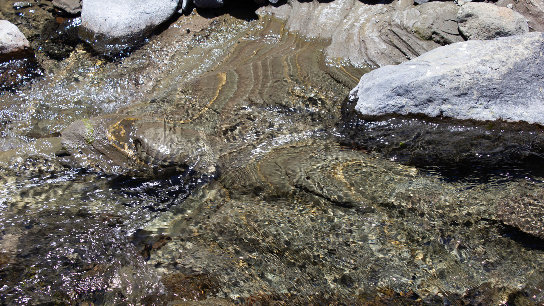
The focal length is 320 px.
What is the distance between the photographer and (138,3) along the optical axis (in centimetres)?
460

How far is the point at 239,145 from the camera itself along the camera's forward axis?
317 centimetres

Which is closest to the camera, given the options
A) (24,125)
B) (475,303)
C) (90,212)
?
(475,303)

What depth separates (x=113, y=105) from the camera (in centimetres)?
378

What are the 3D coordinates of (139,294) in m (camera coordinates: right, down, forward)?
(-0.80, 0.86, 1.92)

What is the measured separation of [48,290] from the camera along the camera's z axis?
1.83m

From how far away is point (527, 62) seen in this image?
3.25m

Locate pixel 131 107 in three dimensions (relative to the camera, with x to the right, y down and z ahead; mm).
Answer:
(-1480, -479, 3324)

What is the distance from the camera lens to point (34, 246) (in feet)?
7.02

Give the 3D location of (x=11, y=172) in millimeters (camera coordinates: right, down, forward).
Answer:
(-2427, 178, 2945)

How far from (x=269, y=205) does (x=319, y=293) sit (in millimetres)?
805

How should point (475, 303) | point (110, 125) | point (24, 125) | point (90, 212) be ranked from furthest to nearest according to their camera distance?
1. point (24, 125)
2. point (110, 125)
3. point (90, 212)
4. point (475, 303)

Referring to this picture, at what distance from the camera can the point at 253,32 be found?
15.8 feet

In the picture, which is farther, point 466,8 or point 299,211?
point 466,8

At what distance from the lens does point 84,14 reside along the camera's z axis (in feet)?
15.0

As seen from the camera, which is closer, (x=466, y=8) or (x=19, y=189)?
(x=19, y=189)

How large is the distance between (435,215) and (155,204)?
7.40 feet

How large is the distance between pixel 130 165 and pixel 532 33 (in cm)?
441

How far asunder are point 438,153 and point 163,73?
343 cm

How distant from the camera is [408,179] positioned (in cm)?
282

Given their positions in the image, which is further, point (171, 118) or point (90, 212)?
point (171, 118)

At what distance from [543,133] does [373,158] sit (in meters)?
1.79

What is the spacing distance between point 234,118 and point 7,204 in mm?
2072
